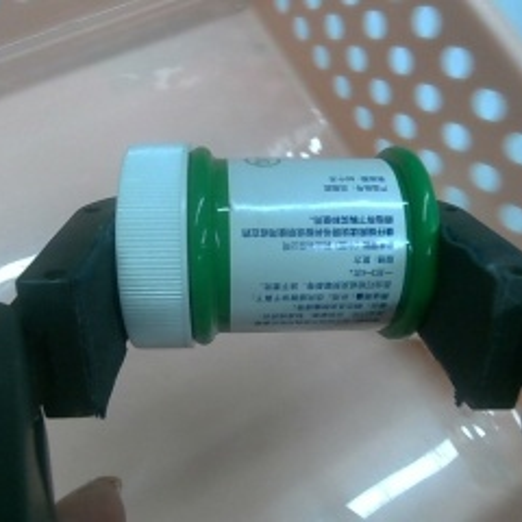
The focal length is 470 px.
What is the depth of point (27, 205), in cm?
17.7
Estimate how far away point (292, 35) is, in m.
0.194
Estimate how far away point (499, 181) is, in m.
0.137
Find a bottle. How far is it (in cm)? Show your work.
Pixel: (270, 244)
Edge pixels: (116, 245), (436, 245)
Span in pixels = 436 − 116 = 320 px
Real span ≈ 5.4 cm
Depth = focal length × real span ÷ span in pixels = 470 × 5.4 ÷ 320 = 7.9 cm
